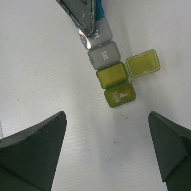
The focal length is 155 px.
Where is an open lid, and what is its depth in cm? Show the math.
Pixel: (142, 63)
Edge pixels: (139, 54), (147, 74)
Apparent size = sqrt((147 - 139)**2 + (74 - 54)**2) = 22 px
Real size ~ 3.2 cm
Depth = focal length * real size / apparent size = 155 * 3.2 / 22 = 22.5 cm
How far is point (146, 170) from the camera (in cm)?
23.7
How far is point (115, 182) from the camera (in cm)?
24.0
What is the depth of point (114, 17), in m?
0.263
